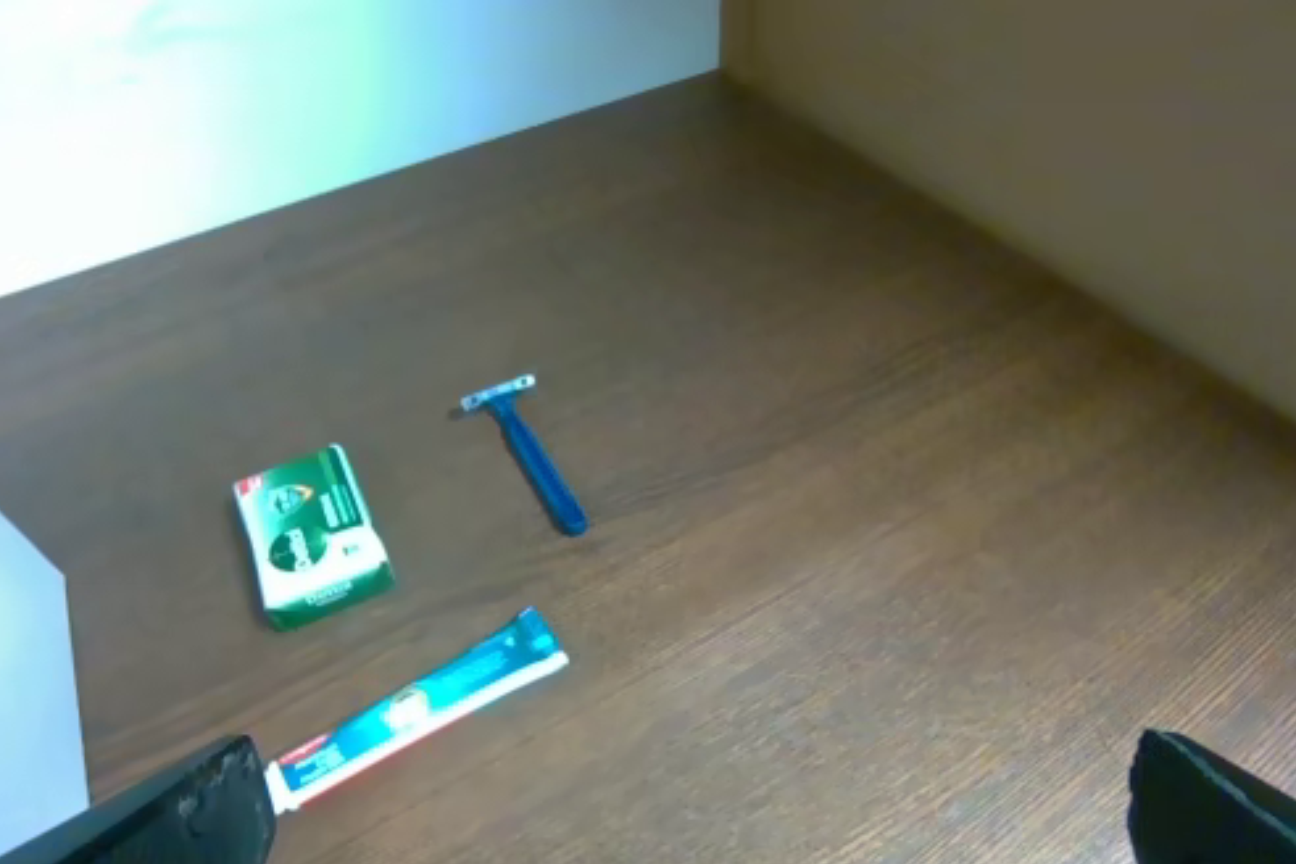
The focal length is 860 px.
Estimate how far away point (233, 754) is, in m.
0.089
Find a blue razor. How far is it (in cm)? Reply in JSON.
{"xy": [493, 399], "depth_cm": 50.2}
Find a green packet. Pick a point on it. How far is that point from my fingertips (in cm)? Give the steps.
Where the fingertips would meet: pixel (675, 785), depth ~ 9.5 cm
Green packet: pixel (320, 554), depth ~ 40.2 cm
Forward = object depth - fingertip depth = 40.2 - 9.5 = 30.7 cm
Right of the fingertips ~ -16.8 cm
Down from the fingertips ~ 0.4 cm
Straight-line distance = sqrt(forward**2 + right**2 + down**2) = sqrt(30.7**2 + (-16.8)**2 + 0.4**2) = 35.0 cm
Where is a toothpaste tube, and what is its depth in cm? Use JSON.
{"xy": [517, 657], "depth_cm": 38.4}
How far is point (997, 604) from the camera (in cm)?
40.9
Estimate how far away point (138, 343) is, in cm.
55.3
